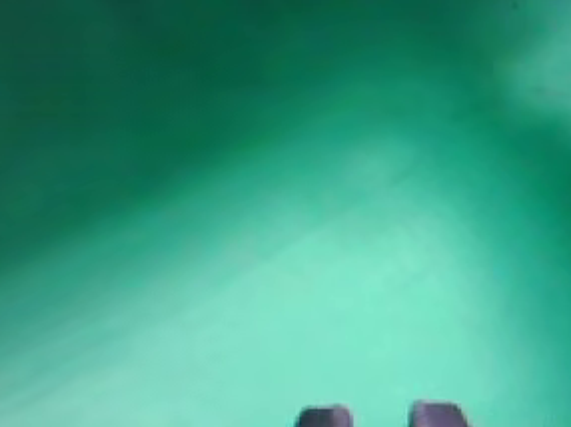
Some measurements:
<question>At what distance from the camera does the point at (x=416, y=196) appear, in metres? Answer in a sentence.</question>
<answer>The point at (x=416, y=196) appears at a camera distance of 0.468 metres.</answer>
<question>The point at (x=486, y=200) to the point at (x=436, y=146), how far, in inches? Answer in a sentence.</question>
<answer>From the point at (x=486, y=200) to the point at (x=436, y=146) it is 1.5 inches.</answer>
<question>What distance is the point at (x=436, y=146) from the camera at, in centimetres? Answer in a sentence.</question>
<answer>In this image, the depth of the point at (x=436, y=146) is roughly 47.8 centimetres.</answer>
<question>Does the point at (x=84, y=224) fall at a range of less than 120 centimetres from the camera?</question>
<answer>Yes.</answer>
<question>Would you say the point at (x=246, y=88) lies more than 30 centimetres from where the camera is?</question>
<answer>Yes.</answer>
